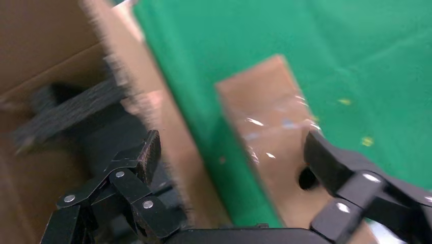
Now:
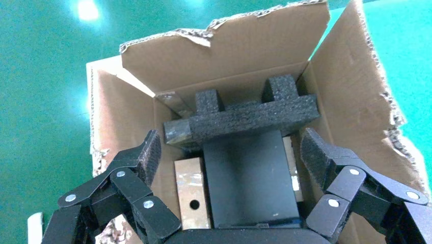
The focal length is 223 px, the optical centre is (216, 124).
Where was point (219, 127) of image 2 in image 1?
[60, 122]
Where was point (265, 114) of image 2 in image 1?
[99, 96]
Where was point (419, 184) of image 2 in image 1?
hidden
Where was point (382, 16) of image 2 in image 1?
out of view
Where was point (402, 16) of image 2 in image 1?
out of view
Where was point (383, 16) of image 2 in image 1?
out of view
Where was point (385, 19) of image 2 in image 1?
out of view
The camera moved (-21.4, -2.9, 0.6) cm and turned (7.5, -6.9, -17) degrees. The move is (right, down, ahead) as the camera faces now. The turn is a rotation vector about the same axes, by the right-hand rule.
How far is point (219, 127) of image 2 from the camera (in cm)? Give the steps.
Match in image 1: (60, 122)
Lens distortion: small
Without the rotation = (60, 122) rotated by (-7.5, 6.9, 17) degrees = (100, 112)
Shift in x = 100 - 219 = -119 px
Pixels from centre = 100 - 216 = -116 px
Depth = (focal length · move right - pixels from centre · move ahead) / shift = (223 · (-21.4) - (-116) · 0.6) / (-119) = (-4772.2 - (-69.6)) / (-119) = -4702.6 / (-119) = 39.5 cm
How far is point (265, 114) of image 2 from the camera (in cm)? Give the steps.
Match in image 1: (99, 96)
Lens distortion: small
Without the rotation = (99, 96) rotated by (-7.5, 6.9, 17) degrees = (141, 99)
Shift in x = 141 - 265 = -124 px
Pixels from centre = 141 - 216 = -75 px
Depth = (focal length · move right - pixels from centre · move ahead) / shift = (223 · (-21.4) - (-75) · 0.6) / (-124) = (-4772.2 - (-45)) / (-124) = -4727.2 / (-124) = 38.1 cm
